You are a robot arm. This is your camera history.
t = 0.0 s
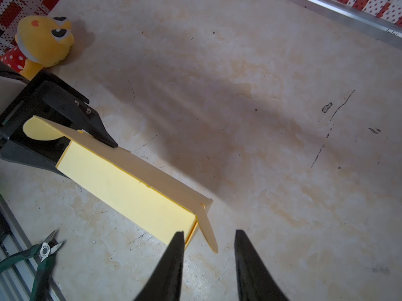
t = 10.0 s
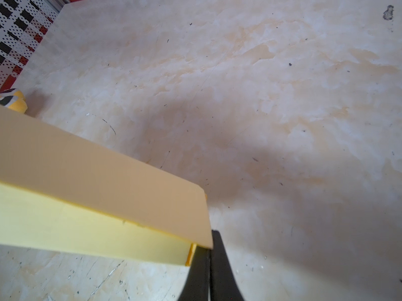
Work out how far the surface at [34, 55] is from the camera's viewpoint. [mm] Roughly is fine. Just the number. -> 459
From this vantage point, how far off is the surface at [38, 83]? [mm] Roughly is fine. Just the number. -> 400
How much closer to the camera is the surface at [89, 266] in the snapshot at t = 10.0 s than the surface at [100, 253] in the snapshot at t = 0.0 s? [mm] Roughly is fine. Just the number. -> 124
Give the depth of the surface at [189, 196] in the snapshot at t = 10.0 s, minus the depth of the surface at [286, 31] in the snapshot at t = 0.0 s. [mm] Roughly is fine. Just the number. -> -217
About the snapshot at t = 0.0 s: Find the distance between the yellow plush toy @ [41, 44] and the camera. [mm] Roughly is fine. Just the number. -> 378
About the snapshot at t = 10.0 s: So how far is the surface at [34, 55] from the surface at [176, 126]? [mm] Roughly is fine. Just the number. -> 512
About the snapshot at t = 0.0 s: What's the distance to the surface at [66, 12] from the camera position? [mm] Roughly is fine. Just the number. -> 476
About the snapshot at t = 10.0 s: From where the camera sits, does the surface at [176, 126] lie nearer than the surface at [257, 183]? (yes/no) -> no
